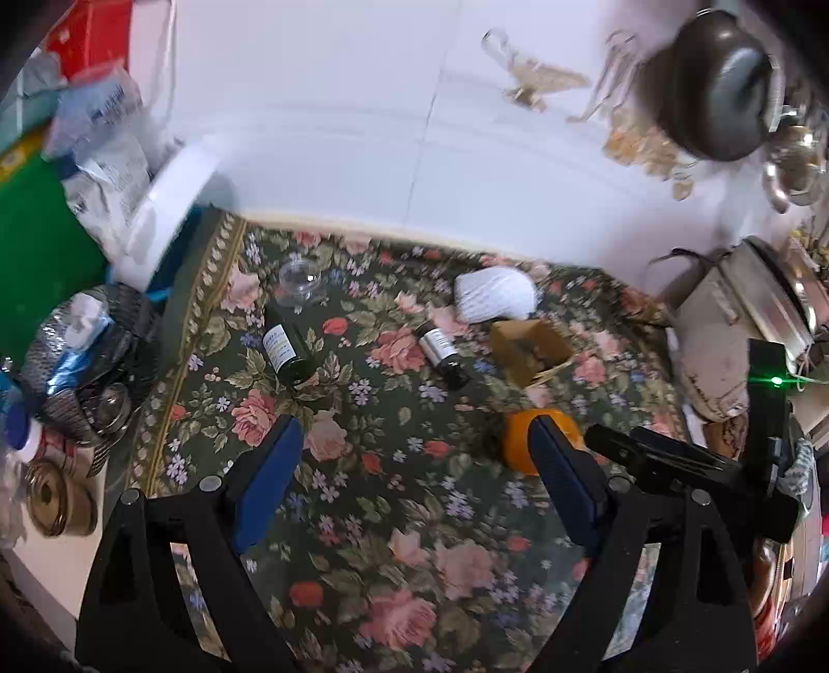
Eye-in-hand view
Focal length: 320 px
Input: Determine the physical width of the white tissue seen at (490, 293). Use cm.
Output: Probably around 6 cm.
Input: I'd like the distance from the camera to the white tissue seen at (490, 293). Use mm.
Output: Roughly 348 mm.
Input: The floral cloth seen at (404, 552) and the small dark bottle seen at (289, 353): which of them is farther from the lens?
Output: It's the small dark bottle.
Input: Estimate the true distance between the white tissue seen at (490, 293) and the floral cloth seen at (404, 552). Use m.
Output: Roughly 0.28 m in a straight line.
